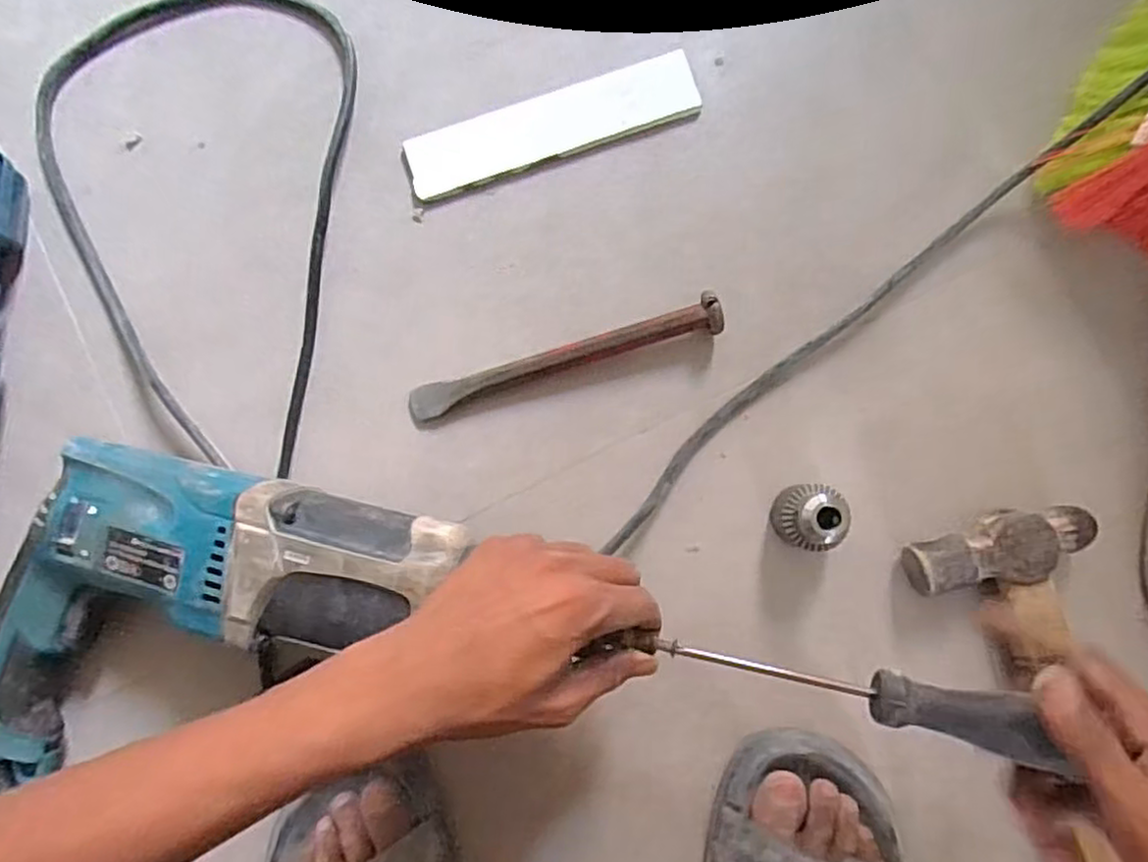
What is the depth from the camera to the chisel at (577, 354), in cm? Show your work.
Opposite edges: (409, 408), (722, 309)
Actual span across the line of sight ≈ 20.7 cm
Apparent span = √((722 − 409)² + (408 − 309)²) = 328 px
Focal length ≈ 700 px
Depth = focal length × actual span / apparent span = 700 × 20.7 / 328 = 44.2 cm
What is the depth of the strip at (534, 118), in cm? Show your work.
Opposite edges: (409, 175), (694, 79)
Actual span across the line of sight ≈ 20.3 cm
Apparent span = √((694 − 409)² + (175 − 79)²) = 301 px
Depth = focal length × actual span / apparent span = 700 × 20.3 / 301 = 47.2 cm
